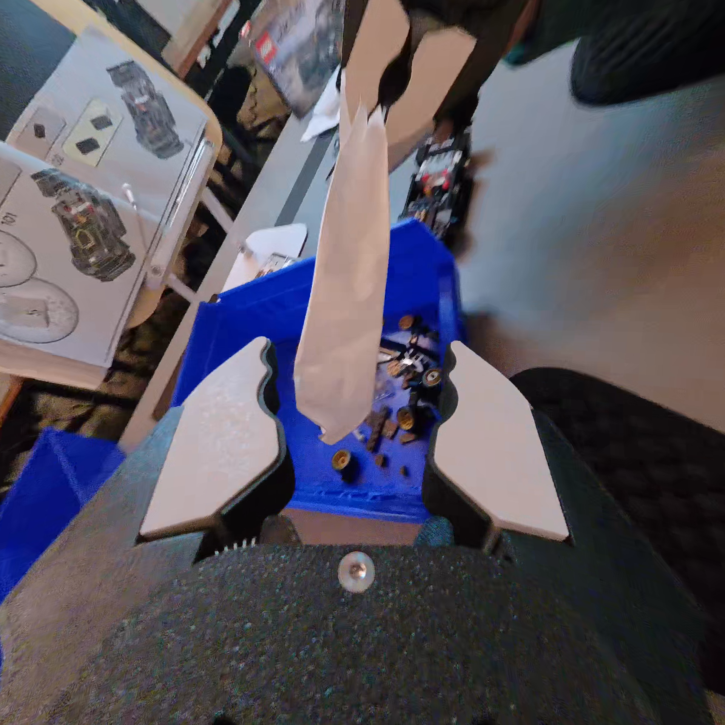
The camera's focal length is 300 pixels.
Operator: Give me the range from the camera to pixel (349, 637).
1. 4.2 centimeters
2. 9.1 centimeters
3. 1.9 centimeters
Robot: 1
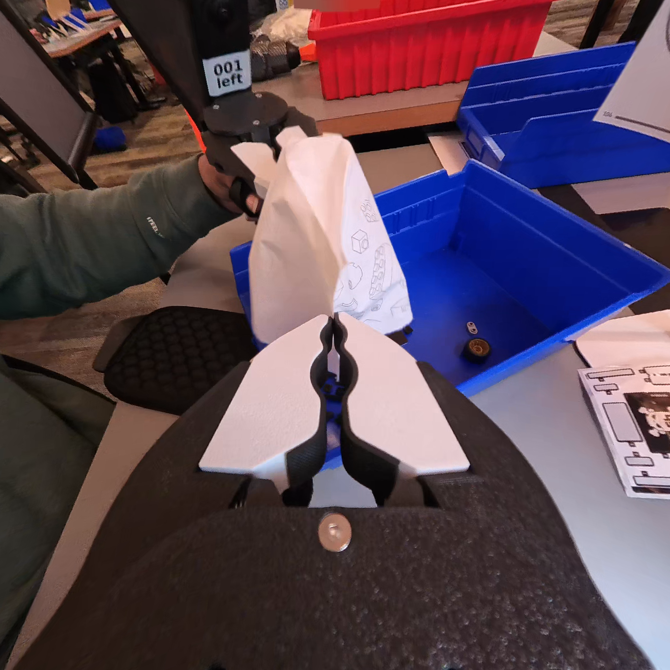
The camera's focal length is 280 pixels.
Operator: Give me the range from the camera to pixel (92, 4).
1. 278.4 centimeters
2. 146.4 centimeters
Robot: 1
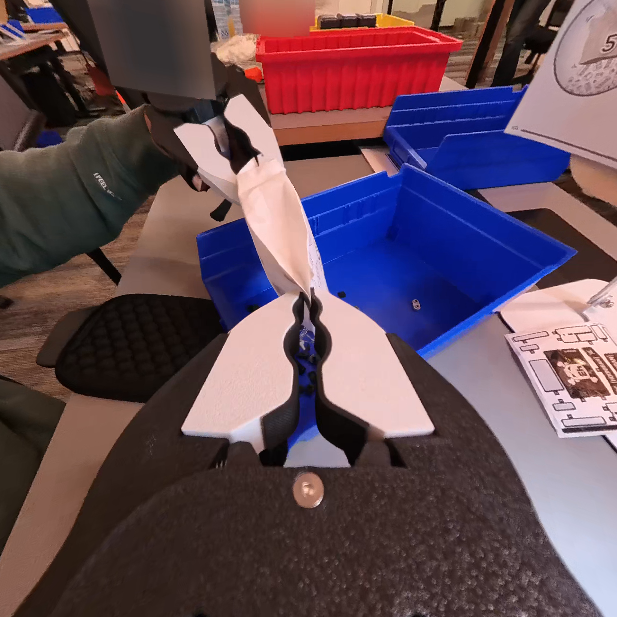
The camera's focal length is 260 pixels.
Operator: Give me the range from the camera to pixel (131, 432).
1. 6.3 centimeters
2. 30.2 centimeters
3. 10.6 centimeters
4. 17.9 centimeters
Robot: 1
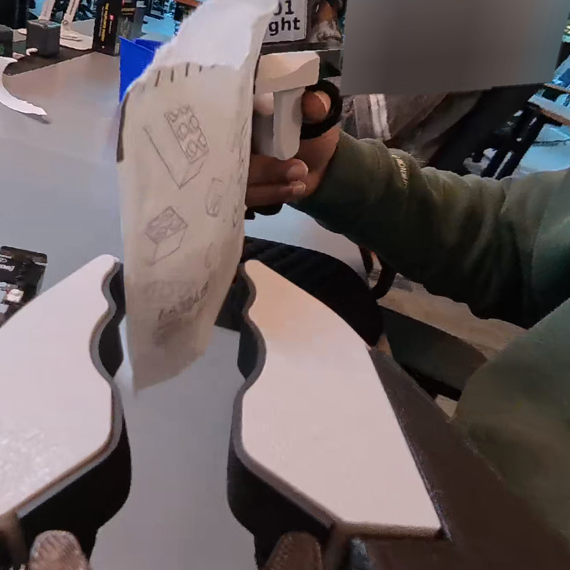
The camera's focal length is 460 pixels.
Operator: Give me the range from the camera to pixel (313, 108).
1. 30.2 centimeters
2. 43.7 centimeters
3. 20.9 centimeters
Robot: 1
